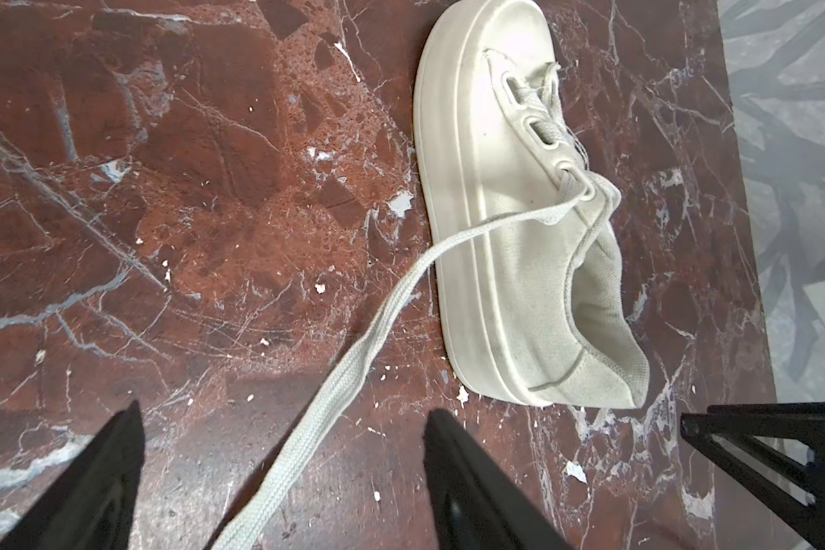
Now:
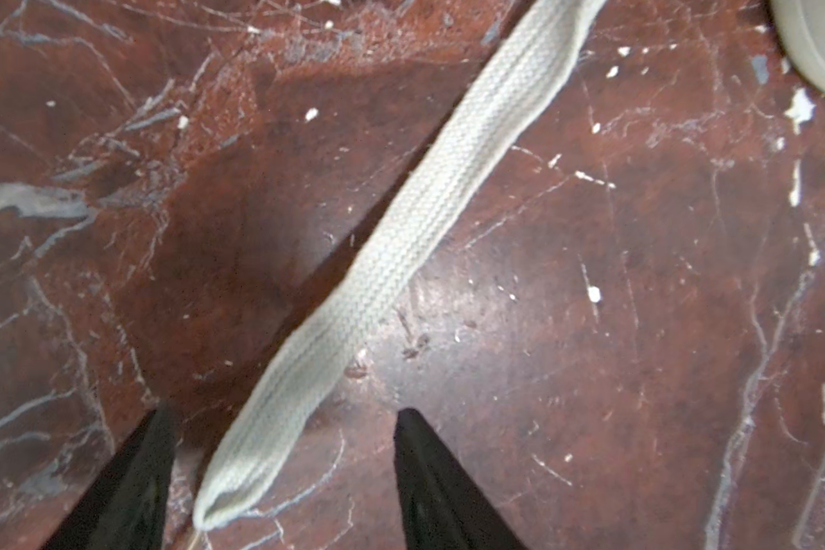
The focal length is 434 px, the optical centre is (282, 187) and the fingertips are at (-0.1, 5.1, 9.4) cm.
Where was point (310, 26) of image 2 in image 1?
[254, 355]
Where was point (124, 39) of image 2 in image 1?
[171, 360]
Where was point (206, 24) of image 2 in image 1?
[209, 353]
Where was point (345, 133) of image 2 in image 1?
[265, 407]
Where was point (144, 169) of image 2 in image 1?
[167, 427]
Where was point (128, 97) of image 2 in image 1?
[167, 388]
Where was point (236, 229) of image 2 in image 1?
[207, 459]
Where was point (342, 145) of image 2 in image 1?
[263, 413]
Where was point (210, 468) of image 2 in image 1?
out of view
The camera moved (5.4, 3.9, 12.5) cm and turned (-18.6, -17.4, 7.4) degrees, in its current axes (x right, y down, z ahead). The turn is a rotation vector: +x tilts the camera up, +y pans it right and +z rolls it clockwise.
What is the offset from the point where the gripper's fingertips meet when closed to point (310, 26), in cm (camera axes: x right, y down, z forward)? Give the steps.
Match in image 1: (254, 355)
Lens distortion: small, but non-square pixels can throw off triangulation
Estimated depth ~ 10.3 cm
Right of the camera ~ 0.7 cm
Down from the camera ~ -3.6 cm
From the fingertips = (right, down, depth) - fingertips = (0.7, -3.6, 10.3) - (-0.1, 5.1, 9.4) = (0.8, -8.7, 0.9) cm
Between the fingers? no
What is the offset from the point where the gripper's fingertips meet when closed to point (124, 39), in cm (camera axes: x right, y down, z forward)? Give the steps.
Match in image 1: (171, 360)
Lens distortion: small
Corrected for the turn = (171, 360) rotated by (18.6, 17.4, -7.4) degrees = (321, 211)
Disparity in x = 321 - 124 = 197 px
Pixels from centre = 321 - 282 = 39 px
Depth = (focal length * move right - pixels from centre * move ahead) / disparity = (434 * 5.4 - 39 * 12.5) / 197 = (2343.6 - 487.5) / 197 = 1856.1 / 197 = 9.4 cm
Right of the camera ~ -3.4 cm
Down from the camera ~ -3.0 cm
From the fingertips = (right, down, depth) - fingertips = (-3.4, -3.0, 9.4) - (-0.1, 5.1, 9.4) = (-3.3, -8.1, 0.0) cm
Between the fingers? no
